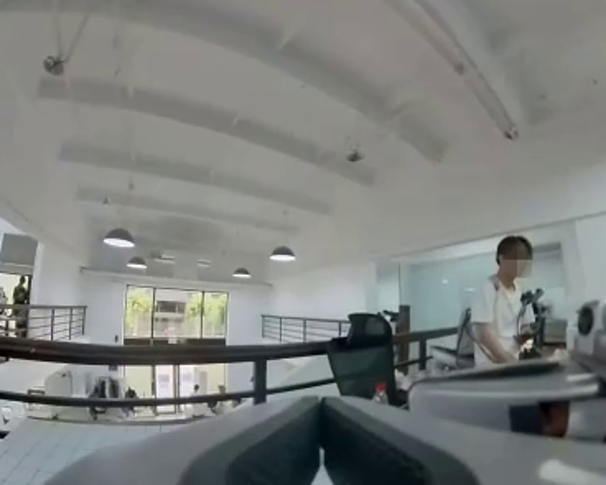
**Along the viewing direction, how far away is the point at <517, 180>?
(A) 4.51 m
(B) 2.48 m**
(B)

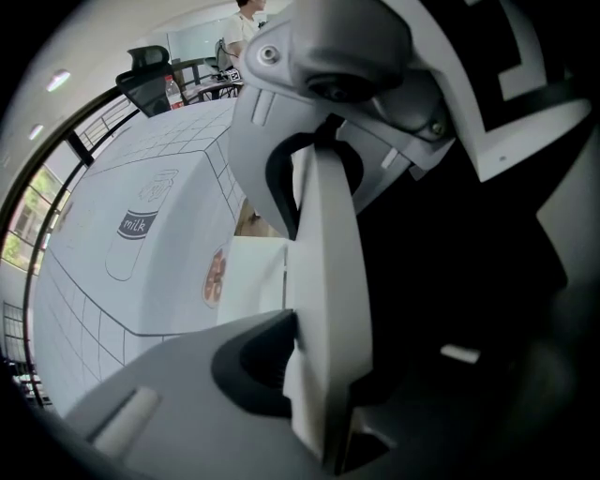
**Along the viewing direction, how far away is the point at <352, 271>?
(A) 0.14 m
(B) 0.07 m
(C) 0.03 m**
(B)

